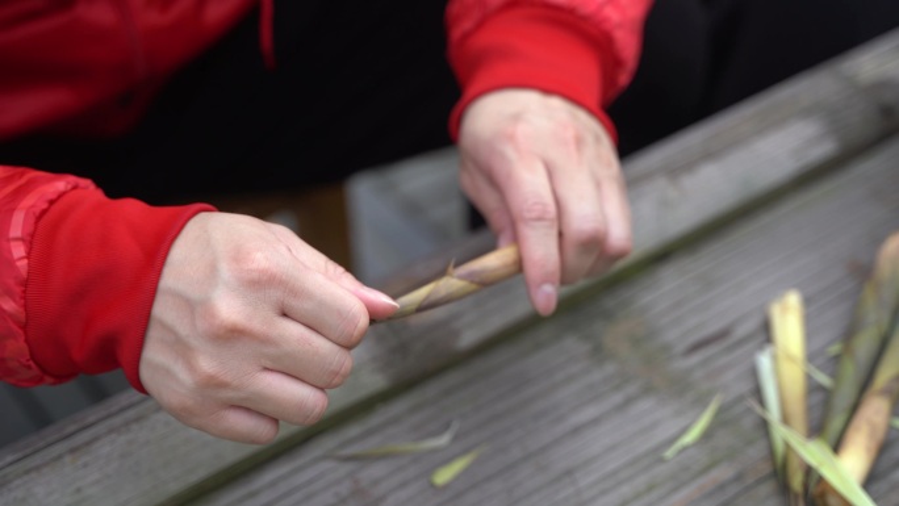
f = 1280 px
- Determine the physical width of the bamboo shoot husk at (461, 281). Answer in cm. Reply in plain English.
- The bamboo shoot husk at (461, 281) measures 1.4 centimeters across.
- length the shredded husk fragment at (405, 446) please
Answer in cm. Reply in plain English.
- Taking its longest dimension, the shredded husk fragment at (405, 446) measures about 5.3 centimeters.
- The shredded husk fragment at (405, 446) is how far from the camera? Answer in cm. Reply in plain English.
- From where the picture was taken, the shredded husk fragment at (405, 446) is about 55.8 centimeters away.
